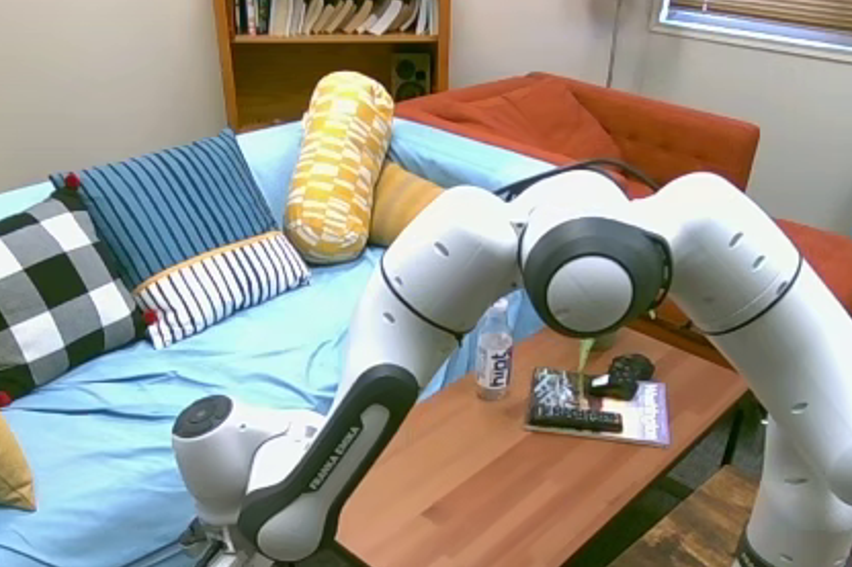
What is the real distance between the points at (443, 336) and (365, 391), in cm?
9.2
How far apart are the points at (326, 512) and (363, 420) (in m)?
0.109
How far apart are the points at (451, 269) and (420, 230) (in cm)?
4.8
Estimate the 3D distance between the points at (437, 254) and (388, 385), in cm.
12.9
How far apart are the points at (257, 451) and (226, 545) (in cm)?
12.8
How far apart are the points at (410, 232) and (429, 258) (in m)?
0.037
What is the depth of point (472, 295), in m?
0.757
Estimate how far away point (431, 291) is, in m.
0.750
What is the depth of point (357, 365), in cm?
77.5
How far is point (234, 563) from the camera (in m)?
0.943
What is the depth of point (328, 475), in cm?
79.3
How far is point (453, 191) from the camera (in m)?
0.741
